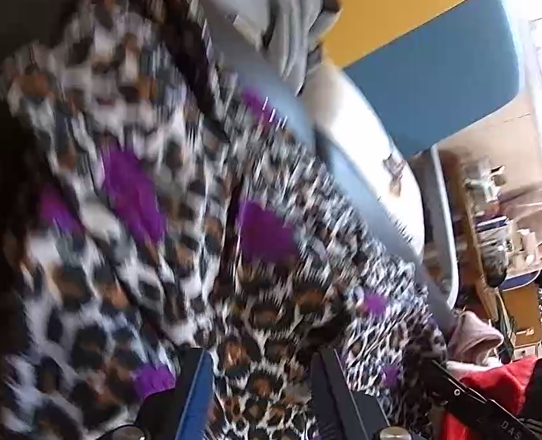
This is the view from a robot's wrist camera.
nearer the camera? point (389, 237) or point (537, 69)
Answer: Point (389, 237)
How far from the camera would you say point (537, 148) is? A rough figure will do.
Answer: Around 1503mm
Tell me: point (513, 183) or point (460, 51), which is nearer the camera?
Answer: Point (460, 51)
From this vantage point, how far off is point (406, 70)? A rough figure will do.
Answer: Around 876mm
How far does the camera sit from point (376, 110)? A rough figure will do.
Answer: Around 955mm
